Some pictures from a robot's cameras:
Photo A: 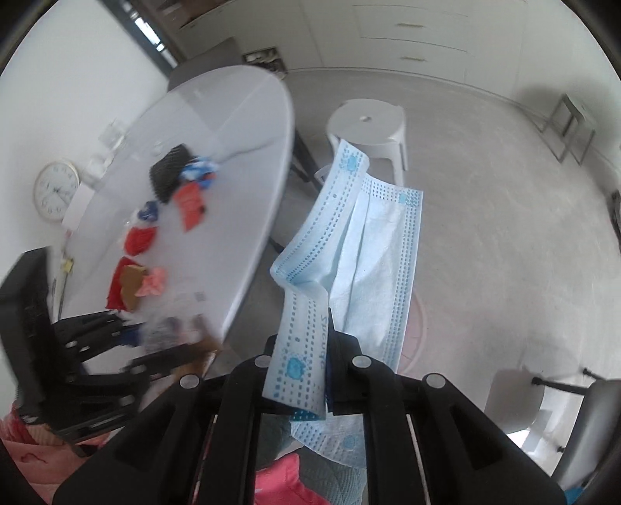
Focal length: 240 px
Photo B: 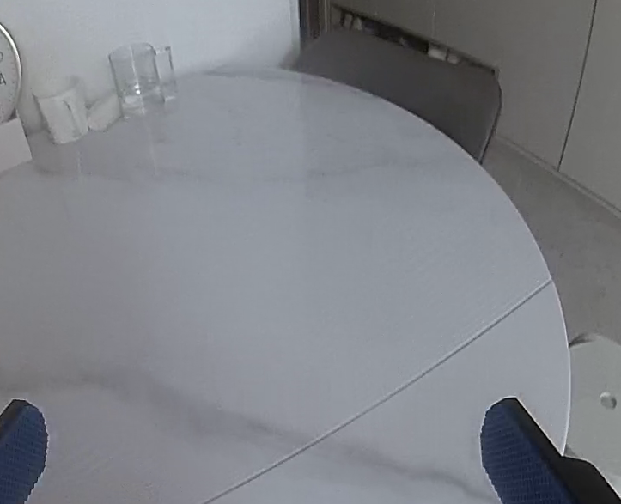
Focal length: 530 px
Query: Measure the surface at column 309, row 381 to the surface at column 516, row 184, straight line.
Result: 182.7 centimeters
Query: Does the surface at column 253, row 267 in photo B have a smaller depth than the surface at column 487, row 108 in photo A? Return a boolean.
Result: true
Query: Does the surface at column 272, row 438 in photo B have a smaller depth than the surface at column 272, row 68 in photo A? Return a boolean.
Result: true
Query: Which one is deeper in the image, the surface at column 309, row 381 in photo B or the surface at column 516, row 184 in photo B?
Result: the surface at column 516, row 184 in photo B
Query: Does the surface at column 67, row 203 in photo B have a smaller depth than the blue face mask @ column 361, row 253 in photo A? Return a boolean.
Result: false
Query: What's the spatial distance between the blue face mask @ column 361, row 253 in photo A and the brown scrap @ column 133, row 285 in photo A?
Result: 37.5 centimeters
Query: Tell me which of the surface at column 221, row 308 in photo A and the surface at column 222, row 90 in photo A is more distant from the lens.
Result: the surface at column 222, row 90 in photo A
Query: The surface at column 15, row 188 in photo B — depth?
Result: 73.2 centimeters
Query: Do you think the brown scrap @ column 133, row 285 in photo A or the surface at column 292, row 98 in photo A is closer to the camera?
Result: the brown scrap @ column 133, row 285 in photo A
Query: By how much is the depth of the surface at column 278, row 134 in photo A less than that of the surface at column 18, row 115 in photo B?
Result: 44.4 centimeters
